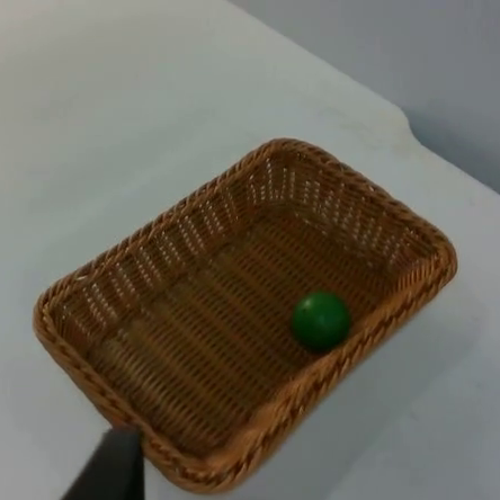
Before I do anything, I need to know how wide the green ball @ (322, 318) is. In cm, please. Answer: Looks like 4.5 cm.
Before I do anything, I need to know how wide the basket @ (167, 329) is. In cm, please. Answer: Looks like 18.9 cm.
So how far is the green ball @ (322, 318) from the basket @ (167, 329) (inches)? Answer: ~4.8 in
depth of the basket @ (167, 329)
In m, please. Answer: Maybe 0.549 m.
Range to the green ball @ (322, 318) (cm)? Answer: Roughly 50.8 cm.
